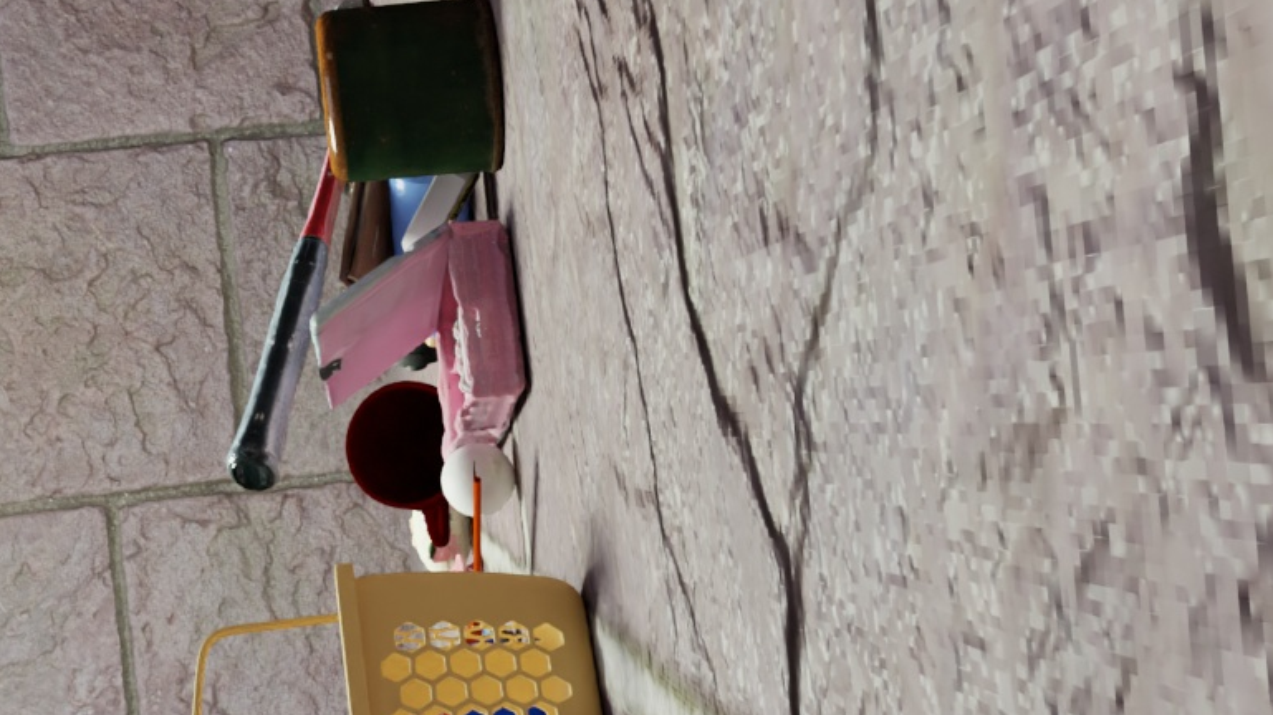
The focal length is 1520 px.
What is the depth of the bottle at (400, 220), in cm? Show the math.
Edges: (432, 177), (432, 359)
Physical span ≈ 11.2 cm
Span in the image = 359 − 177 = 182 px
Distance = focal length × physical span ÷ span in the image = 1520 × 11.2 ÷ 182 = 93.5 cm
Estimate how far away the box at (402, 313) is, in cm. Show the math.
Edges: (449, 222), (449, 450)
Physical span ≈ 12.5 cm
Span in the image = 450 − 222 = 228 px
Distance = focal length × physical span ÷ span in the image = 1520 × 12.5 ÷ 228 = 83.3 cm
